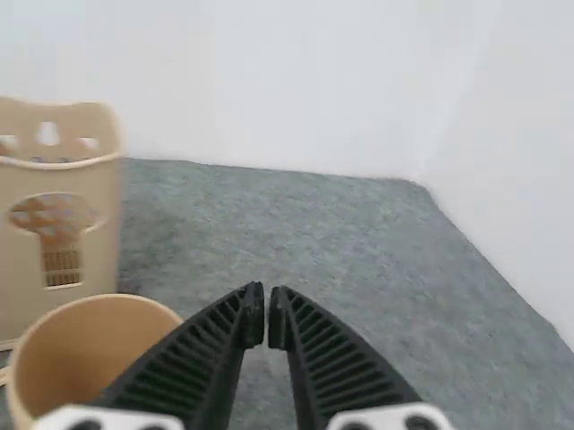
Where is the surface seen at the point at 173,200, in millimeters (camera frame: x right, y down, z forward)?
(-140, -18, 464)

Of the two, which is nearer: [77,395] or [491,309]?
[77,395]

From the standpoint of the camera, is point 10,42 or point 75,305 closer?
point 75,305

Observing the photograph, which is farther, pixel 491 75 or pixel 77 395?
pixel 491 75

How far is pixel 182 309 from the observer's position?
35.0cm

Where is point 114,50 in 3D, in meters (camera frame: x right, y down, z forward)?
(-0.197, -0.180, 0.442)

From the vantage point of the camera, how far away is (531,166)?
1.726ft

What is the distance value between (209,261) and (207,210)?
0.278 ft

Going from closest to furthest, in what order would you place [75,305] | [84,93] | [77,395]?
[75,305], [77,395], [84,93]

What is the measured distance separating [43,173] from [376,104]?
476 mm

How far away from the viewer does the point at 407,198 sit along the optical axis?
644mm

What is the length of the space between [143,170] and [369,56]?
1.078ft

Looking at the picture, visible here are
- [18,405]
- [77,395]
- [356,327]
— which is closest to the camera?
[18,405]

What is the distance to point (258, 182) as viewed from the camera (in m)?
0.549

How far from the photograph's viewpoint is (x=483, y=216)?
59.1 cm

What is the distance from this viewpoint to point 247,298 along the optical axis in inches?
4.64

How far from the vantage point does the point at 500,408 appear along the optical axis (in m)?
0.369

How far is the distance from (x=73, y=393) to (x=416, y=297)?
34.9cm

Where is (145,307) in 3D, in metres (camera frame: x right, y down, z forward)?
(-0.076, 0.047, 0.206)

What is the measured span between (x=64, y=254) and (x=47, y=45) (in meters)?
0.273

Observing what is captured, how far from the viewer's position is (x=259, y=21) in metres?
0.470

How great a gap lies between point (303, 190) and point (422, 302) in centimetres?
21.9

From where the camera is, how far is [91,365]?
0.725ft
